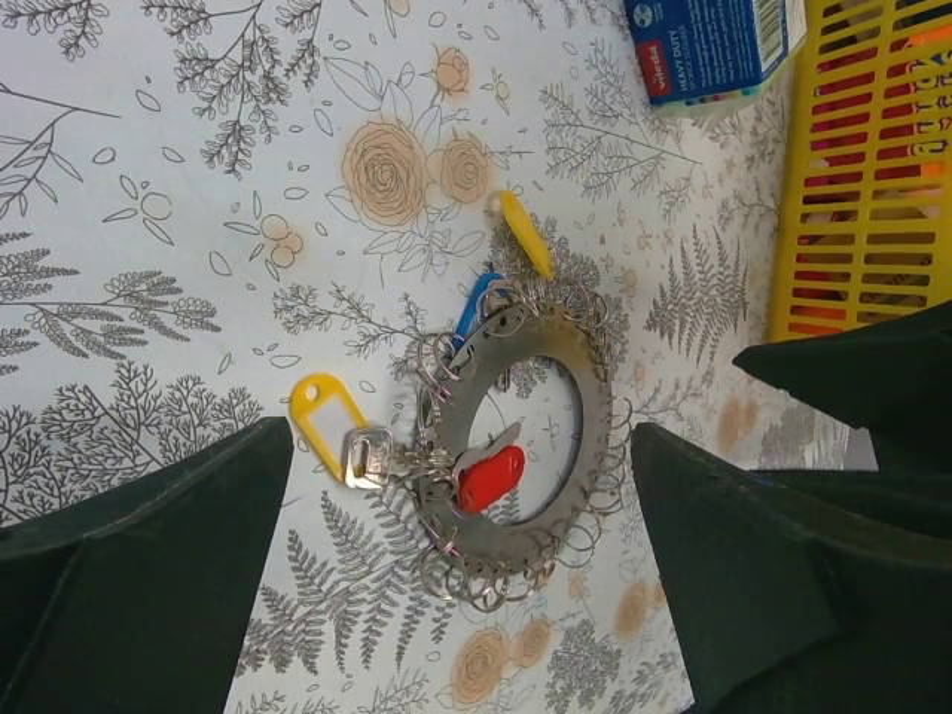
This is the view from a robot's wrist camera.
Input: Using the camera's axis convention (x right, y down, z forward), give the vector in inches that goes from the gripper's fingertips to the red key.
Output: [0.6, 1.4, 4.9]
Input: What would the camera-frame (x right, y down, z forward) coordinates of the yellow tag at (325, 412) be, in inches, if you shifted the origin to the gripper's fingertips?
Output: [-2.0, 0.0, 2.6]
